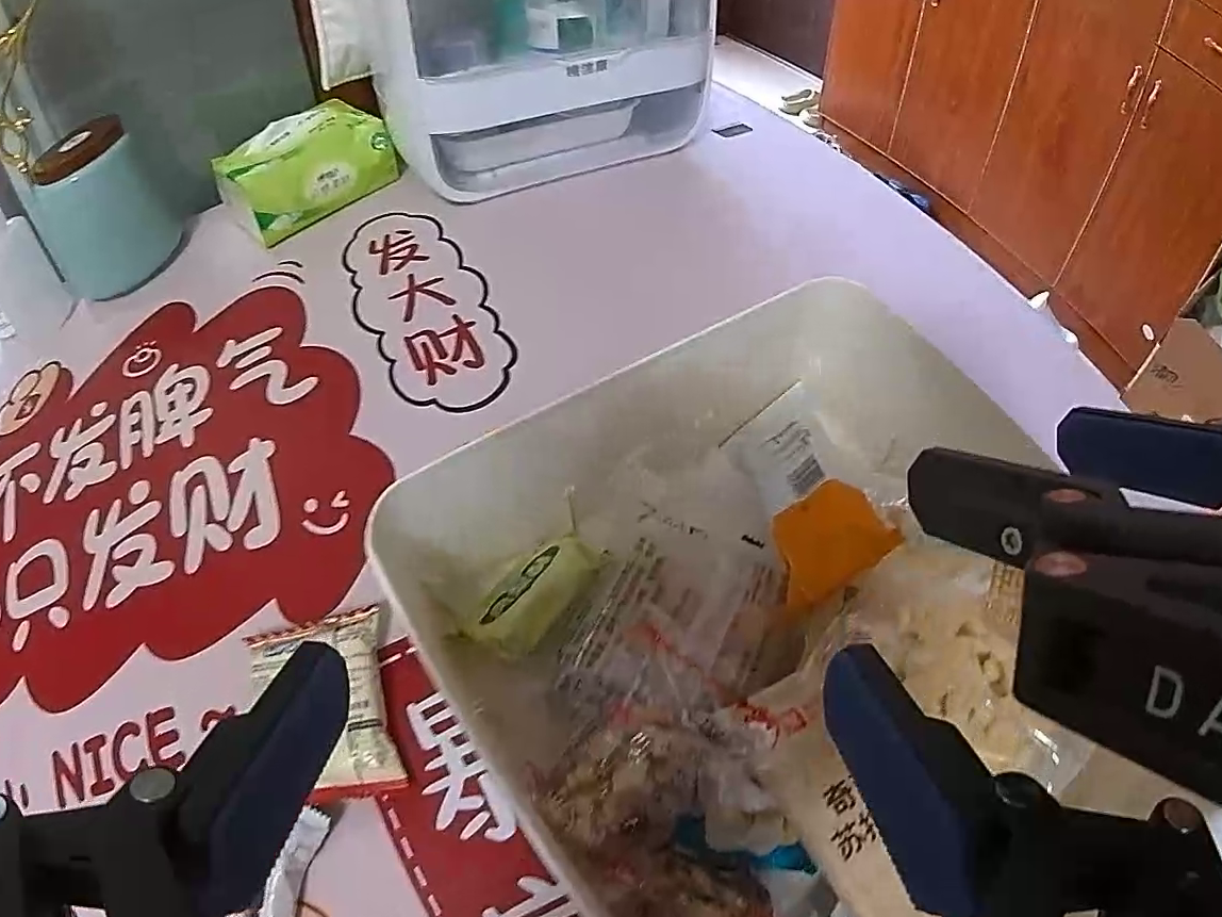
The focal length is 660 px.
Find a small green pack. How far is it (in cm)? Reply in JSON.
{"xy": [528, 593], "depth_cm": 24.3}
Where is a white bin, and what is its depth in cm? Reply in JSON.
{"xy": [412, 520], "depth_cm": 22.5}
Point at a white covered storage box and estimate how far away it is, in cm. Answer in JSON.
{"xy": [549, 7], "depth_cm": 35.9}
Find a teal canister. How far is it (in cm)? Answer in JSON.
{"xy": [99, 210], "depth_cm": 36.4}
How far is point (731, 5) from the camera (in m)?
2.462
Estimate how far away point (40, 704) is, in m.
0.242
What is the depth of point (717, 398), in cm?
28.6
